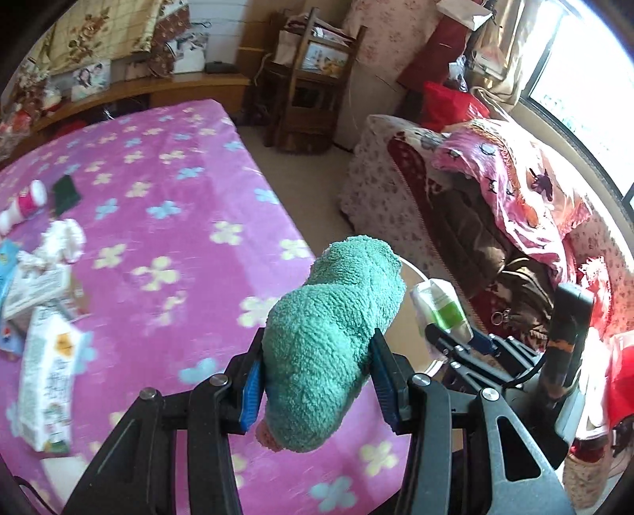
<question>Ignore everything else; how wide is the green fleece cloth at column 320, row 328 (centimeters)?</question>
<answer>Approximately 4.9 centimeters.</answer>
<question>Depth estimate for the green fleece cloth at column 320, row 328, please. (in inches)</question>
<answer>Approximately 3.8 inches.</answer>
